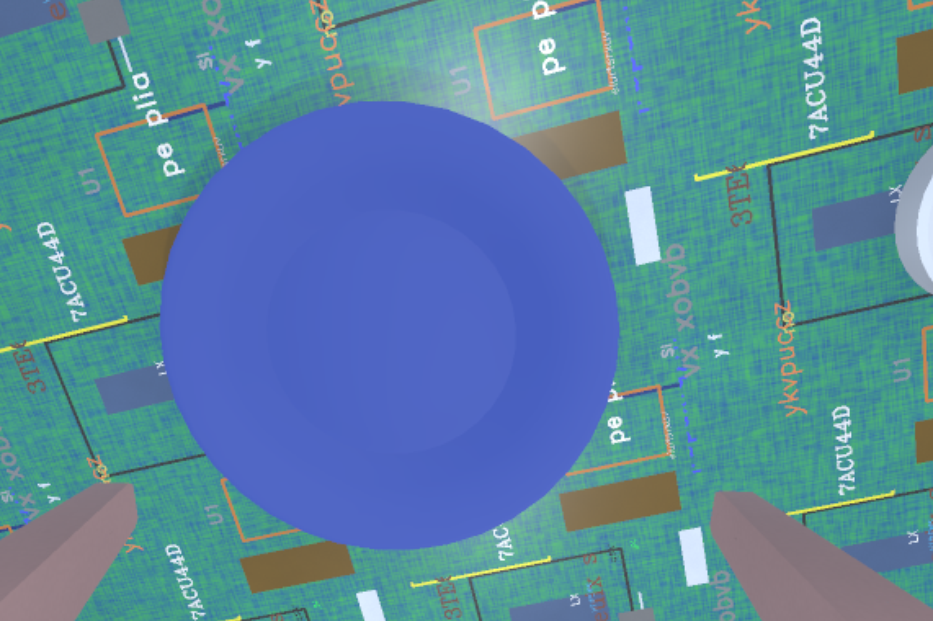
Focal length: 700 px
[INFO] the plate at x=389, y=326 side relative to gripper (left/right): left
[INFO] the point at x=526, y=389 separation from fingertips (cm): 23.7
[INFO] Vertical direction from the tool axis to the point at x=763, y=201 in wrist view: up
